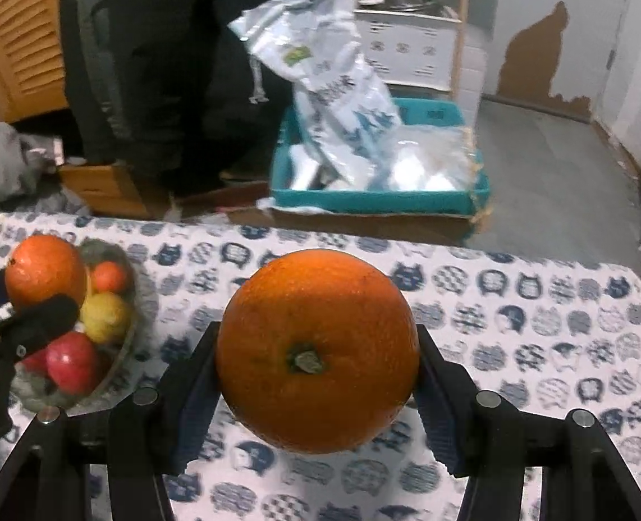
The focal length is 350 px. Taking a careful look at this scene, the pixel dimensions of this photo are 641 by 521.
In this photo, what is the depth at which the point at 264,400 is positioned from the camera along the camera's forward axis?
0.265 ft

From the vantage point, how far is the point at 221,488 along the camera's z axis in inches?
10.30

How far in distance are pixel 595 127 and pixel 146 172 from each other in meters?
1.939

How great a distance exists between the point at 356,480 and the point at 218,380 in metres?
0.256

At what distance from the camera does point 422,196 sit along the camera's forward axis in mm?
501

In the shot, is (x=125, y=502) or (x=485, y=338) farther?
(x=485, y=338)

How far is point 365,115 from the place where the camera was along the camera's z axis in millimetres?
550

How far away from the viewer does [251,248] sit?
1.356 ft

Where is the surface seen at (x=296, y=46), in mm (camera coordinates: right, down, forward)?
(-34, -313, 439)

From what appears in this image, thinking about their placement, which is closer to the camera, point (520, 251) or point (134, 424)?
point (134, 424)

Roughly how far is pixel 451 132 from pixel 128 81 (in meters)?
0.525

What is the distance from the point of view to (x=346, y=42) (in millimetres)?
512

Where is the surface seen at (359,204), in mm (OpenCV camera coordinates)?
(59, -85, 520)

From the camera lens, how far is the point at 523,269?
37.0cm

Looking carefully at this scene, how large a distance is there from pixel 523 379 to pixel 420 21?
0.629 m

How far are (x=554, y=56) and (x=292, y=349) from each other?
1763 mm

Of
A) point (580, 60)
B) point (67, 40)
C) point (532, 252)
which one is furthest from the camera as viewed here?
point (580, 60)

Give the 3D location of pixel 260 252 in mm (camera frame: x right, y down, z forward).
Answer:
(-72, -9, 411)

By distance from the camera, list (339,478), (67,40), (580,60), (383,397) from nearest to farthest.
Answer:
(383,397) < (339,478) < (67,40) < (580,60)

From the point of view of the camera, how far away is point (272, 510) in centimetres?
25.3

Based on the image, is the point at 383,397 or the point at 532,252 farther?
the point at 532,252

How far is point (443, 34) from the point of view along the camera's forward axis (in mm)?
546

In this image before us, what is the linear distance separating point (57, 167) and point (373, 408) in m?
1.173
